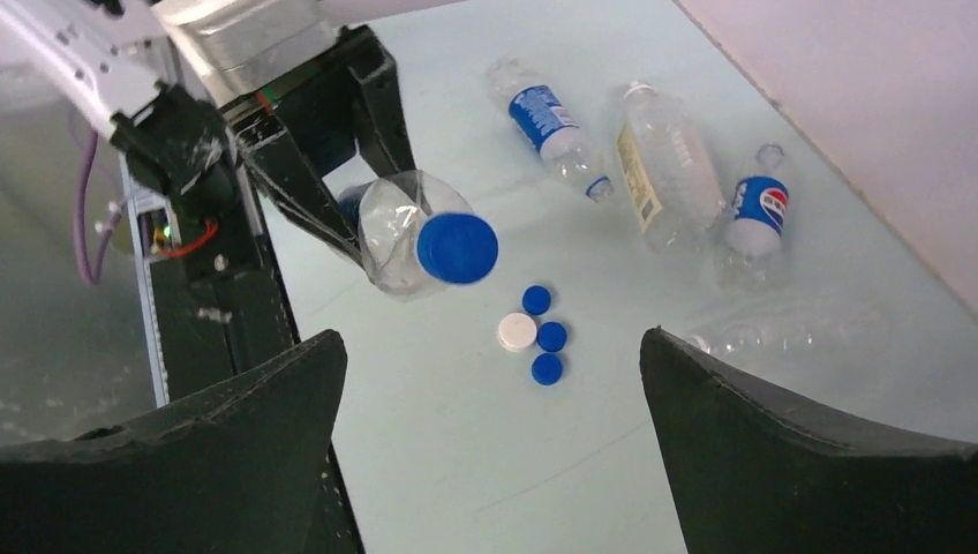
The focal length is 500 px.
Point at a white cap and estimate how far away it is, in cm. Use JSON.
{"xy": [518, 326], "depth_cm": 50.8}
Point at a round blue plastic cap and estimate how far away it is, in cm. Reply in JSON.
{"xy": [538, 294], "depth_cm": 52.8}
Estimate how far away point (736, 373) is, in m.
0.102
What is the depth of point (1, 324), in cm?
47.5
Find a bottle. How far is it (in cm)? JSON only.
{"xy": [565, 147], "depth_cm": 58.4}
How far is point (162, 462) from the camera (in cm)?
6.8
